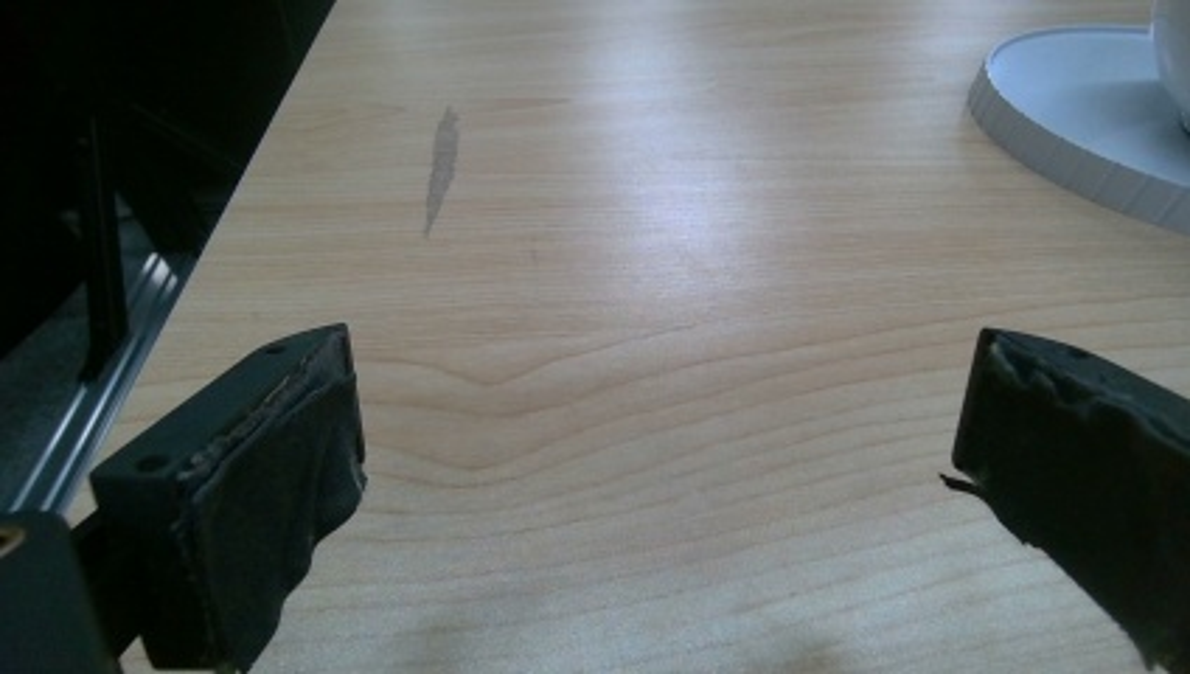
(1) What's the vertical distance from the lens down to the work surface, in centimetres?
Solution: 12.1
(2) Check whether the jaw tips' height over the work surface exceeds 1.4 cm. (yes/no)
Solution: yes
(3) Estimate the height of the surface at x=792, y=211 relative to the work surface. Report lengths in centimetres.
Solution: 0.0
